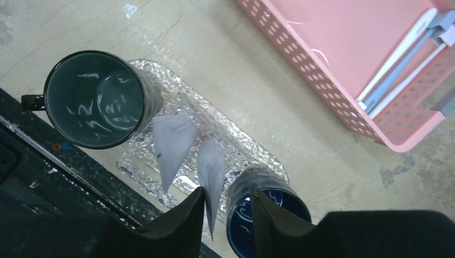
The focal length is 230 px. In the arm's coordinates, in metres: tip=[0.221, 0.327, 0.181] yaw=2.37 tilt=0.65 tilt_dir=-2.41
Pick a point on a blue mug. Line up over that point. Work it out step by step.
Blue mug: at (258, 177)
Where the gripper would land: (222, 148)
Error right in the picture ≈ 0.040 m
Error up in the picture ≈ -0.025 m
Picture right, in the arm's axes = (cos(yaw), sin(yaw)) = (cos(2.37), sin(2.37)) = (-0.717, 0.697)
Picture up, in the arm's axes = (-sin(yaw), cos(yaw)) = (-0.697, -0.717)
Move = error right × picture right + error up × picture up = 0.040 × (-0.717, 0.697) + (-0.025) × (-0.697, -0.717) = (-0.011, 0.046) m
Goal = tip + move = (0.221, 0.327) + (-0.011, 0.046) = (0.210, 0.373) m
Distance to move = √((-0.011)² + 0.046²) = 0.047 m
Lined up before the move (within 0.02 m)? 0.047 ≥ 0.02, so no
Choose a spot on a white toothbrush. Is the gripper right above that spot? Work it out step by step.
White toothbrush: at (417, 29)
Where the gripper would land: (222, 148)
Error right in the picture ≈ 0.258 m
Error up in the picture ≈ 0.155 m
Picture right, in the arm's axes = (cos(yaw), sin(yaw)) = (cos(2.37), sin(2.37)) = (-0.717, 0.697)
Picture up, in the arm's axes = (-sin(yaw), cos(yaw)) = (-0.697, -0.717)
Move = error right × picture right + error up × picture up = 0.258 × (-0.717, 0.697) + 0.155 × (-0.697, -0.717) = (-0.293, 0.069) m
Goal = tip + move = (0.221, 0.327) + (-0.293, 0.069) = (-0.072, 0.396) m
Distance to move = √((-0.293)² + 0.069²) = 0.301 m
Lined up (within 0.02 m)? 0.301 ≥ 0.02, so no
